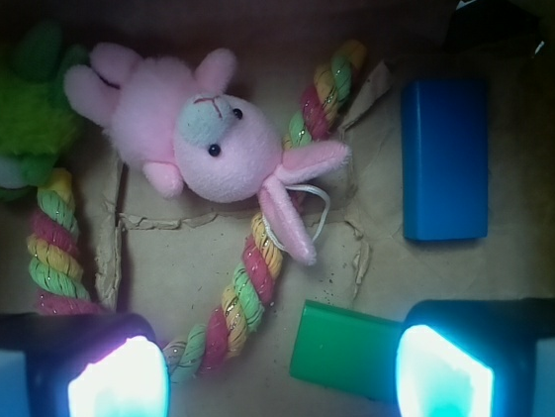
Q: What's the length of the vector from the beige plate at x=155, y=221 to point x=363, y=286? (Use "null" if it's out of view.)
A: null
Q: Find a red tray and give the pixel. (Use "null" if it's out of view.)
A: null
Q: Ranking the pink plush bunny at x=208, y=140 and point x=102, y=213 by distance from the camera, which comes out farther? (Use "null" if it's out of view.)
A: Point x=102, y=213.
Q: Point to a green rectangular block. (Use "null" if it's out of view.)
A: x=346, y=351
